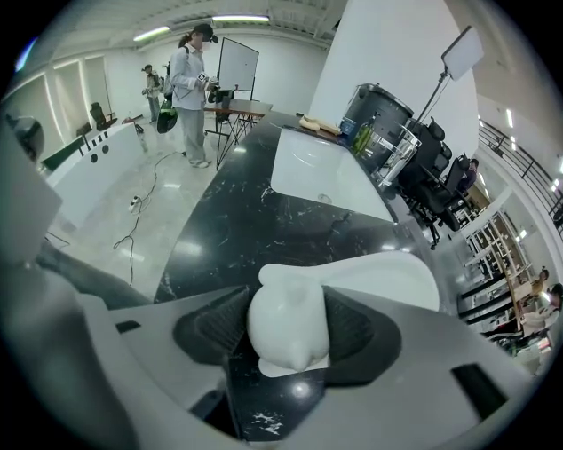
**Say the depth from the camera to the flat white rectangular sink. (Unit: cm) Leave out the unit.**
29.6

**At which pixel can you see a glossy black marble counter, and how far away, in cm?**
(247,220), 17.1 cm

